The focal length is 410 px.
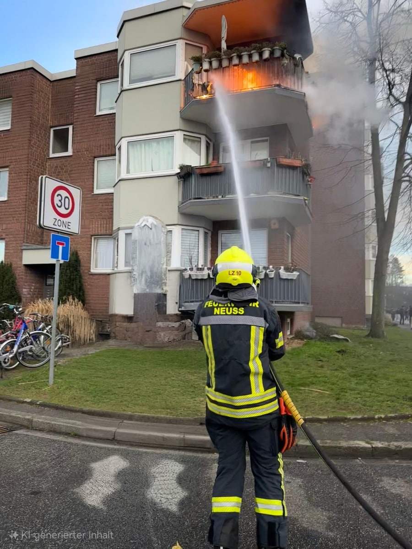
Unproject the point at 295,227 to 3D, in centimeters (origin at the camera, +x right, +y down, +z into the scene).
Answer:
(296, -158, 1381)

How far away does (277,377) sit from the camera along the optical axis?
107 inches

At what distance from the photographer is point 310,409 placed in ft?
17.8

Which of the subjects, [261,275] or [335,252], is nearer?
[261,275]

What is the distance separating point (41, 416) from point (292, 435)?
156 inches

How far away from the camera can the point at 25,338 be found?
27.9 ft

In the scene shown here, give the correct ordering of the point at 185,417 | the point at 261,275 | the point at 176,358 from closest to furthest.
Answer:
the point at 185,417, the point at 176,358, the point at 261,275

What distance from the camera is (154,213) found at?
12305mm

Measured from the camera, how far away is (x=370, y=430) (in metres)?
4.74

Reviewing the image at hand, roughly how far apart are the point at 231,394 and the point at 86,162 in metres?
13.8

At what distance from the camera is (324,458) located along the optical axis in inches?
106

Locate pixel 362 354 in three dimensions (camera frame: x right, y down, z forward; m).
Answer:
(3.86, 1.99, 10.26)

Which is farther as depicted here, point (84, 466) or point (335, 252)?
point (335, 252)

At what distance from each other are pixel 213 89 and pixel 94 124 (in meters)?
5.15

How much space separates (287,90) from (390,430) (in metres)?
9.06

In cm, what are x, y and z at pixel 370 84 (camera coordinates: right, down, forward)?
(565, -654, 1426)

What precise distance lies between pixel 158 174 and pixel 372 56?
843 centimetres

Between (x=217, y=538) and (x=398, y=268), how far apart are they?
230 ft

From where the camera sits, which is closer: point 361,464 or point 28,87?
point 361,464

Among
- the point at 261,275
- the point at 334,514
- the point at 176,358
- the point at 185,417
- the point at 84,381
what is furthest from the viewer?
the point at 261,275

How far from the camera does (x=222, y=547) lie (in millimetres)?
2322

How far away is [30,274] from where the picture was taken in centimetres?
1467

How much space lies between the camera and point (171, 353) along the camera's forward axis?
31.2 ft
